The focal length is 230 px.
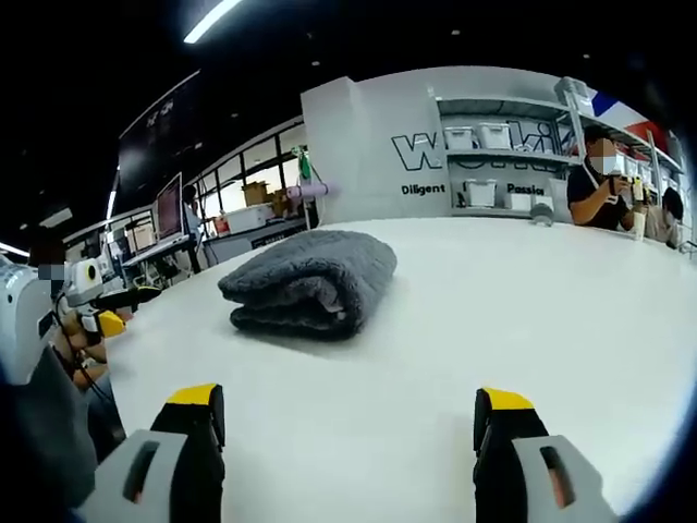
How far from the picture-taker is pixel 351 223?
1.149 meters

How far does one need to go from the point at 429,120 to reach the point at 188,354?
9.733 ft

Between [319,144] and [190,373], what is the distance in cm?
310.3

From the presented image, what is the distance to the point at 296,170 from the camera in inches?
143.70

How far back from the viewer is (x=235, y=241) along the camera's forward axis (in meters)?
2.268

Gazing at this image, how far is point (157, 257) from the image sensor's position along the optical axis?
0.589 m

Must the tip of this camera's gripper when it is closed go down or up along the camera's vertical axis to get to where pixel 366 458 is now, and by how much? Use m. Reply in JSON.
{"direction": "down", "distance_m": 0.046}

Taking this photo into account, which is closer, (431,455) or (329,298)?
(431,455)

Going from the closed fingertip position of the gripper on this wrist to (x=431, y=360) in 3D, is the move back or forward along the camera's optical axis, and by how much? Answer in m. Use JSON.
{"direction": "forward", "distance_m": 0.047}

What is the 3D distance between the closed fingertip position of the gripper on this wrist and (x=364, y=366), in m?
0.057

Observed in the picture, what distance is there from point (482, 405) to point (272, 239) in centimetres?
264.7

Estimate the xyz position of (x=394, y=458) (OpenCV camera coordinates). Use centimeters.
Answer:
(2.5, 10.0, 10.0)

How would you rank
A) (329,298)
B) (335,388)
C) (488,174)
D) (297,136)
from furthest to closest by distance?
1. (297,136)
2. (488,174)
3. (329,298)
4. (335,388)

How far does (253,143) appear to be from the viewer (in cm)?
371.0

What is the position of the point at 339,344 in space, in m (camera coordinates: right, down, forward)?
(-0.010, 0.062, 0.218)

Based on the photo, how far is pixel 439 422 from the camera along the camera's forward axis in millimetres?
117

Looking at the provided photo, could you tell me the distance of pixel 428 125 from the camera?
7.029ft

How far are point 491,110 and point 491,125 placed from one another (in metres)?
0.612

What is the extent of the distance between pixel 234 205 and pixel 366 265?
534.7 centimetres

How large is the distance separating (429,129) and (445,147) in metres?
0.621

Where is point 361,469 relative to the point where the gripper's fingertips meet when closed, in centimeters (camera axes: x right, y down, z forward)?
(-0.5, 4.9, -3.2)

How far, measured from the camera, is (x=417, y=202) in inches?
101.30

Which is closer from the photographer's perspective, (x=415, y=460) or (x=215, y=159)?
(x=415, y=460)

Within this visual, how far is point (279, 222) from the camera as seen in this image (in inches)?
98.88

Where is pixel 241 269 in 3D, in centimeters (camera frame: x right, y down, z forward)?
(-13.0, -1.4, 25.5)

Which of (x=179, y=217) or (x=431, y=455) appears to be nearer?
(x=431, y=455)

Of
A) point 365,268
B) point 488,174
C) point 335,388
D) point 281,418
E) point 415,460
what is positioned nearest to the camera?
point 415,460
